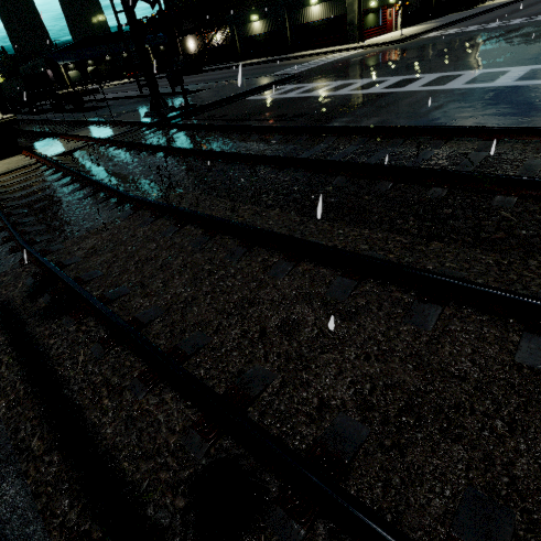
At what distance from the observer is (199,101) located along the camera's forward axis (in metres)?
17.4

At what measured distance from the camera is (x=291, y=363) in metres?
3.06

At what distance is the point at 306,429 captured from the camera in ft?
8.36

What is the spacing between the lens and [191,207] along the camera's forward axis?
21.1 feet

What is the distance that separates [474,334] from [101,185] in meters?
7.99

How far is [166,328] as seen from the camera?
12.1 ft

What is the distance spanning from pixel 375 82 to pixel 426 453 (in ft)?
51.0

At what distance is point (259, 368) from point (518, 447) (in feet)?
5.84

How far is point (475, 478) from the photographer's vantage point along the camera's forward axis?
2.15 metres

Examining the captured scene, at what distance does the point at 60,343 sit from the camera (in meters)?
3.82

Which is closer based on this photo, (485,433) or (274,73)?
(485,433)

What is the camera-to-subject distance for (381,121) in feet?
30.7

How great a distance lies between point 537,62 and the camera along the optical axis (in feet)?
39.4

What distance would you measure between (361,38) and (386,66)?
16315 mm

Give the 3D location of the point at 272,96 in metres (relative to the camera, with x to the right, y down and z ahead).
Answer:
(0.07, -8.30, 16.30)

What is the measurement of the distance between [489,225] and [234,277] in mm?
3094

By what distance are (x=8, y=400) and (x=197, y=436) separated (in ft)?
7.18

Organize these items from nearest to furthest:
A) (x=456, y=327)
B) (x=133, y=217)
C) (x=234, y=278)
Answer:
(x=456, y=327) < (x=234, y=278) < (x=133, y=217)

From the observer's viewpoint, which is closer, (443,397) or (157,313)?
(443,397)

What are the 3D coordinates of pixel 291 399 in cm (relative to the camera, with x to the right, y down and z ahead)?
(15, 97, 277)

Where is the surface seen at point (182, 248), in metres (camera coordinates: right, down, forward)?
(-1.32, -0.33, 5.14)

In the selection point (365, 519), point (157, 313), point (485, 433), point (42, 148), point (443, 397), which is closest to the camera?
point (365, 519)
